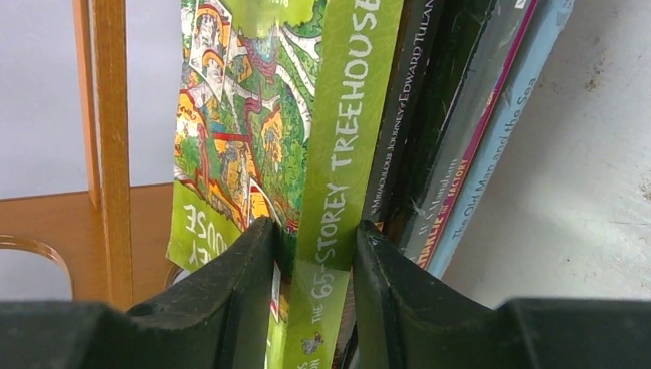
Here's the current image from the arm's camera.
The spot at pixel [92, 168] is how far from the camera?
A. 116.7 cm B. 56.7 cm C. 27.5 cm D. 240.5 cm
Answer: C. 27.5 cm
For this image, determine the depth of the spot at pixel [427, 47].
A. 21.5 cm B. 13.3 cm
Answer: B. 13.3 cm
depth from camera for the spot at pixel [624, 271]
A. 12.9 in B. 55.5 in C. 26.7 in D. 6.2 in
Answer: D. 6.2 in
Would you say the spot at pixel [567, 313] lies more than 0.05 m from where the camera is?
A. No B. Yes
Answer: A. No
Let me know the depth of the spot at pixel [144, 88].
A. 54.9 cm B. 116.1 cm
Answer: A. 54.9 cm
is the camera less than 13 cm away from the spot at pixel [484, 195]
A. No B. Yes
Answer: A. No
